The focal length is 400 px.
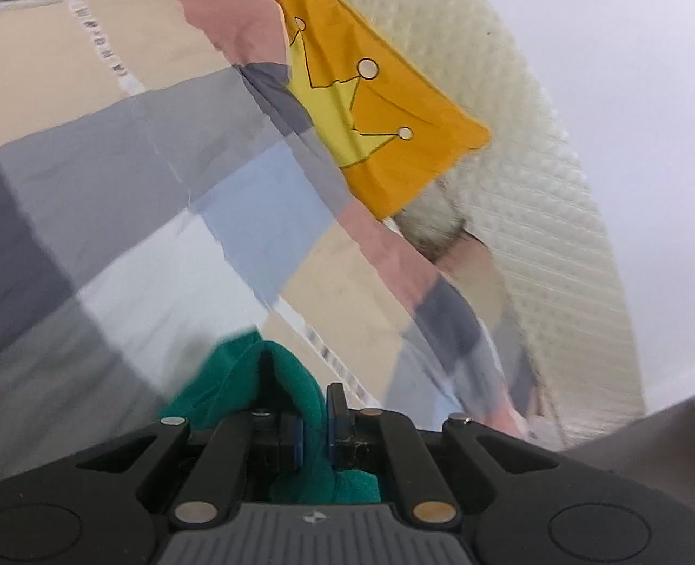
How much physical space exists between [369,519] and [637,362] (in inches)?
57.50

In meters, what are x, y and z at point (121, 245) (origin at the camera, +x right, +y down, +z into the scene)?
(-0.210, -0.036, 0.336)

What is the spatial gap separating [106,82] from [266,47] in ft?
1.128

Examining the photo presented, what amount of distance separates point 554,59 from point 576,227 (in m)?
0.457

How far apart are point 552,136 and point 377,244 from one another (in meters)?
0.567

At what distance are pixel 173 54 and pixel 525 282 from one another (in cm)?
102.2

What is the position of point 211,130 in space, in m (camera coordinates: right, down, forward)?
(-0.182, -0.209, 0.505)

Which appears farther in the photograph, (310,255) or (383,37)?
(383,37)

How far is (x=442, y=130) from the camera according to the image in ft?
2.719

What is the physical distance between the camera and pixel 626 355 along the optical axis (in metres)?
1.104

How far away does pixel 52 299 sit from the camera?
0.259m

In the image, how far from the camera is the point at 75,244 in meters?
0.294

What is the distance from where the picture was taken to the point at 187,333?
365 mm

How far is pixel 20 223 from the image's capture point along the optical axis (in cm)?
25.1

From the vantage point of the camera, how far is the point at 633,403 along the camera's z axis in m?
1.166

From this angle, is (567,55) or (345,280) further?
(567,55)

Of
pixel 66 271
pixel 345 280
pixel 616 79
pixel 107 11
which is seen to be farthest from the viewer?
pixel 616 79

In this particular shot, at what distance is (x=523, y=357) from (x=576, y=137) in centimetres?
65.1

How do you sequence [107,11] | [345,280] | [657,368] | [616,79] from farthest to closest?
1. [657,368]
2. [616,79]
3. [345,280]
4. [107,11]

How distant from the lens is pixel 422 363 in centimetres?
75.7

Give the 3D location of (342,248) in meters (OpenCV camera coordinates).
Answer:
(-0.009, -0.058, 0.680)

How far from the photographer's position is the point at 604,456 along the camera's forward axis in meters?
1.215

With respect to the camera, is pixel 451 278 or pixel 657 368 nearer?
pixel 451 278
